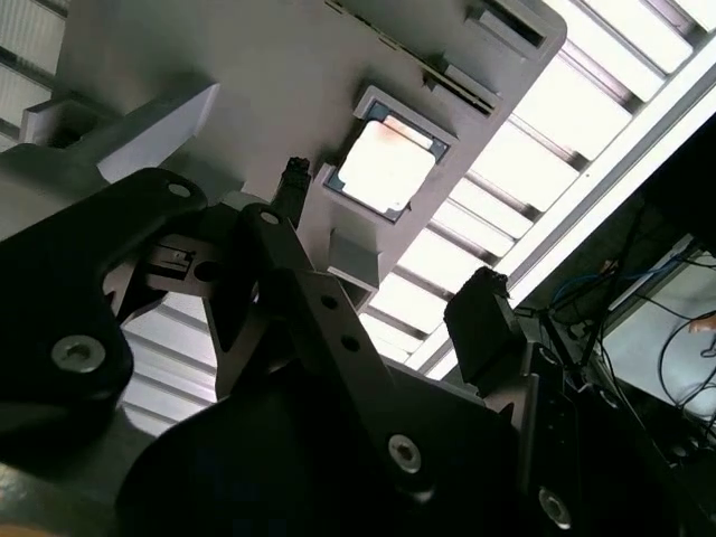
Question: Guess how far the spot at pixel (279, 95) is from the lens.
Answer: Approximately 23.5 cm.

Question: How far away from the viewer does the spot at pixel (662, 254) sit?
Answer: Approximately 102.9 cm.

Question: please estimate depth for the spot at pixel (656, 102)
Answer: Approximately 24.1 cm.

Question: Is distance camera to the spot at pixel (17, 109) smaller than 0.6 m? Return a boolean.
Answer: True

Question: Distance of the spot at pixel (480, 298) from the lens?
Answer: Approximately 14.2 cm.

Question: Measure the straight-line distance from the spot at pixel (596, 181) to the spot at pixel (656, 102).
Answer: Approximately 5.0 cm.

